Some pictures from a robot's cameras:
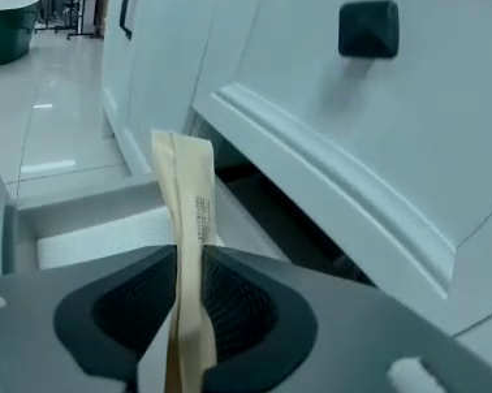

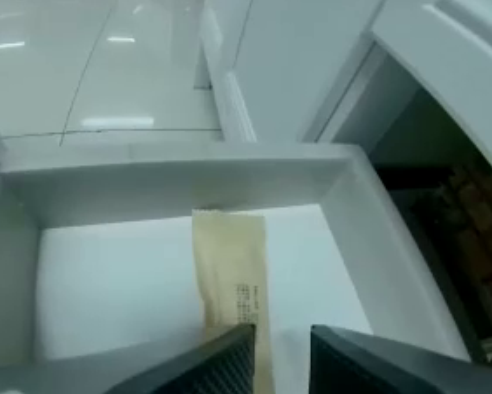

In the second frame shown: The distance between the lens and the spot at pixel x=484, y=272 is 12.5 inches.
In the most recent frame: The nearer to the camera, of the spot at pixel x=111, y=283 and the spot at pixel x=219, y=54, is the spot at pixel x=111, y=283.
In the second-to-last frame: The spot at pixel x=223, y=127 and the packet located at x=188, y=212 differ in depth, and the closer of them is the packet located at x=188, y=212.
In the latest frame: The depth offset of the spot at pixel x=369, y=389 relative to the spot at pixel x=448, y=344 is -1.6 inches.
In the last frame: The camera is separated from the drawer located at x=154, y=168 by 5.3 inches.
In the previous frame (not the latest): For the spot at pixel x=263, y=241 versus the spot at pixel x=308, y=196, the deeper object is the spot at pixel x=263, y=241.
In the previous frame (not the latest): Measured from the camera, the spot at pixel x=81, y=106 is 27.5 inches away.
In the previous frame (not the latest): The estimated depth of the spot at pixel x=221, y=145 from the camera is 10.0 inches.
